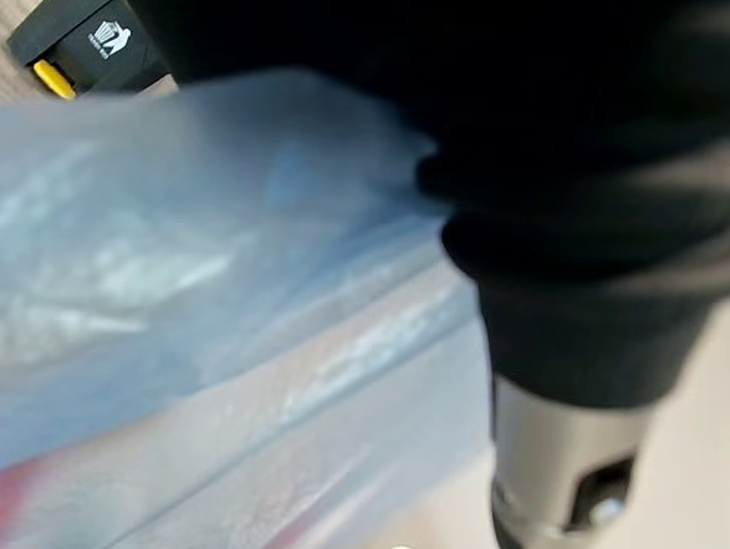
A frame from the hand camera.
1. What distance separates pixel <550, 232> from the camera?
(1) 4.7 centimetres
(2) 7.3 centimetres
(2) 7.3 centimetres
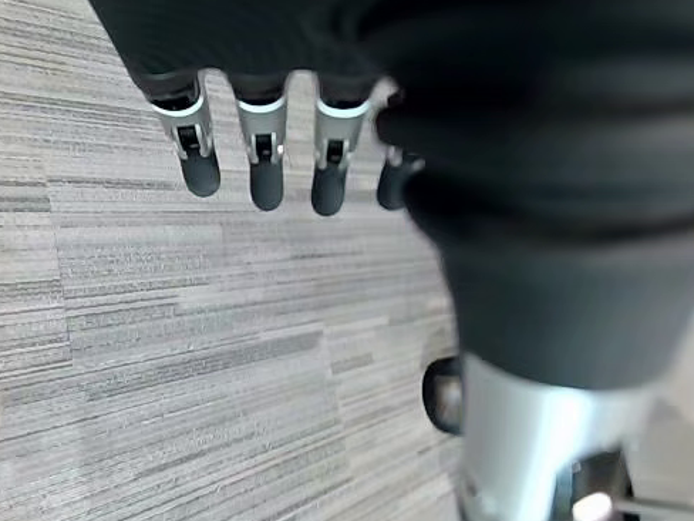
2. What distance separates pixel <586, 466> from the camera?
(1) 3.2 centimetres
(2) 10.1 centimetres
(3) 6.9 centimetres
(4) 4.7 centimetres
(3) 6.9 centimetres
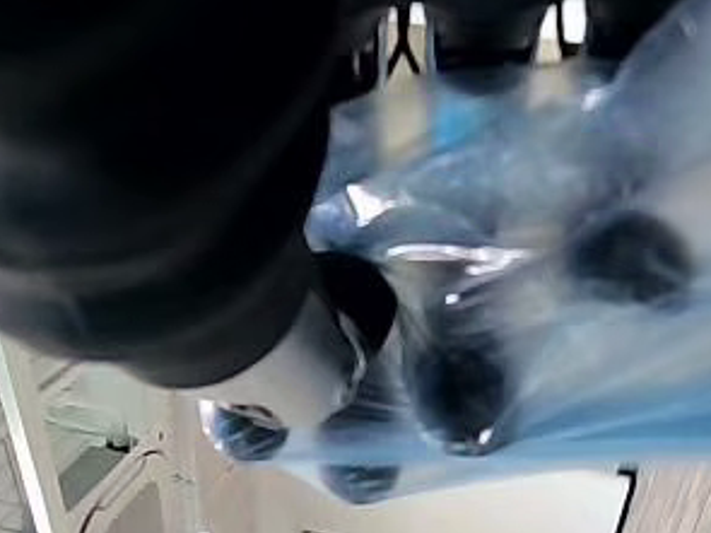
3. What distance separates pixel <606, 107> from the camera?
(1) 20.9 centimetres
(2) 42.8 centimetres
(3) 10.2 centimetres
(3) 10.2 centimetres
